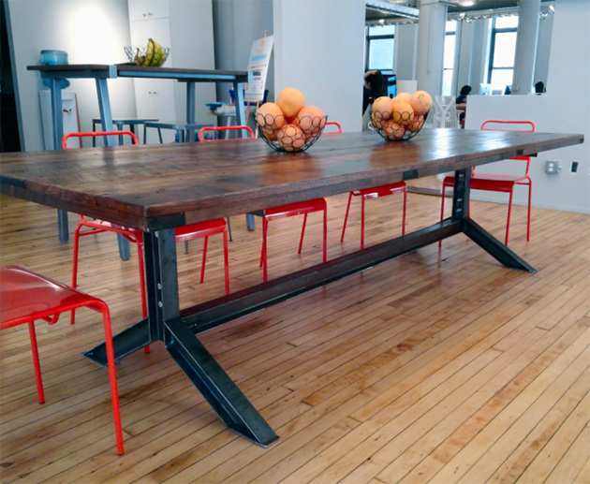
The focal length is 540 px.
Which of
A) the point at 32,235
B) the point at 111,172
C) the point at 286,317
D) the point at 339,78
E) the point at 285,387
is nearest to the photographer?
the point at 111,172

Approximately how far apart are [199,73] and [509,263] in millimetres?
2311

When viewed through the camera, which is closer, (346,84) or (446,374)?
(446,374)

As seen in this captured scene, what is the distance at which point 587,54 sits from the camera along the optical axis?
436 cm

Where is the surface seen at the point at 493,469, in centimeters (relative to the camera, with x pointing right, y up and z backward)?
(52, -60, -143)

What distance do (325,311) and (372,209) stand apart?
2.44 meters

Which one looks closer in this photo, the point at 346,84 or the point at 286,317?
the point at 286,317

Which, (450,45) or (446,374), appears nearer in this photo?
(446,374)

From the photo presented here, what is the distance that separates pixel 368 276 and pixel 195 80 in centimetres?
195

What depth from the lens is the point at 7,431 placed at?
159 centimetres

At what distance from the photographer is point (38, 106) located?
6754 mm

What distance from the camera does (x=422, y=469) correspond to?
142 cm

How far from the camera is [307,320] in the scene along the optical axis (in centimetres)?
241

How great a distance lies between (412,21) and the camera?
47.0 feet

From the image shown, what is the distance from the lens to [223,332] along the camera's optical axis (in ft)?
7.50

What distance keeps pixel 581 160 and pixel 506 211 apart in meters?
0.72

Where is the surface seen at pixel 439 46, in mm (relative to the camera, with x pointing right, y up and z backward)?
(3118, 4217, -11672)

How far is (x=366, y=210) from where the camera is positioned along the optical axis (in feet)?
15.7

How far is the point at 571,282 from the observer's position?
2.91 metres

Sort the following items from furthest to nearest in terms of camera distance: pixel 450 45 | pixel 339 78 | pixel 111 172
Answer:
pixel 450 45 → pixel 339 78 → pixel 111 172

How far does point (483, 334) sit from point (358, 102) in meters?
4.56

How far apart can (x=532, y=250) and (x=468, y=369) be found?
72.0 inches

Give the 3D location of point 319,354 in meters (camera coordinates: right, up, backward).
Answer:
(0.10, -0.43, -2.09)
